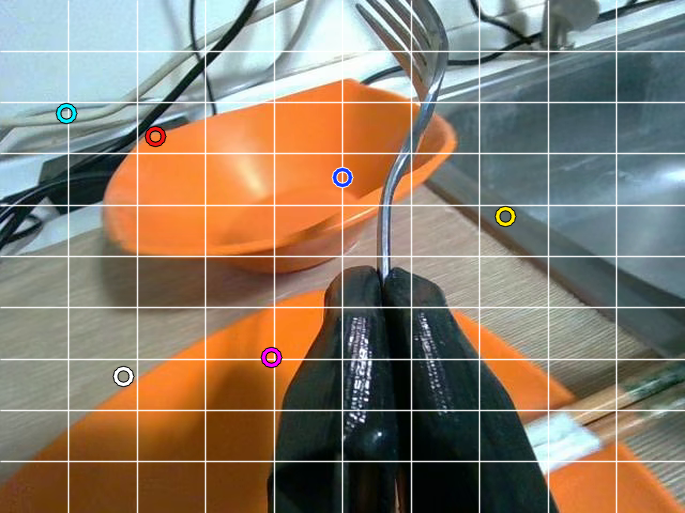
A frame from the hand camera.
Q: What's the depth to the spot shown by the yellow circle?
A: about 25.7 cm
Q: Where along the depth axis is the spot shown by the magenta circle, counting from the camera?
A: about 18.4 cm
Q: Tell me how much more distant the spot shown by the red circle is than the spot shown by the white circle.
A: about 8.7 cm
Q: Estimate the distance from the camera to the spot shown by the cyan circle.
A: about 37.0 cm
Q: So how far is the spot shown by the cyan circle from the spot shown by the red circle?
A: about 14.9 cm
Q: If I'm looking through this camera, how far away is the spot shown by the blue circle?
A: about 30.3 cm
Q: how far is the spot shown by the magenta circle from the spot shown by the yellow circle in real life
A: about 16.0 cm
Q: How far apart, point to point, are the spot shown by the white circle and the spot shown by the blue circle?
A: about 18.2 cm
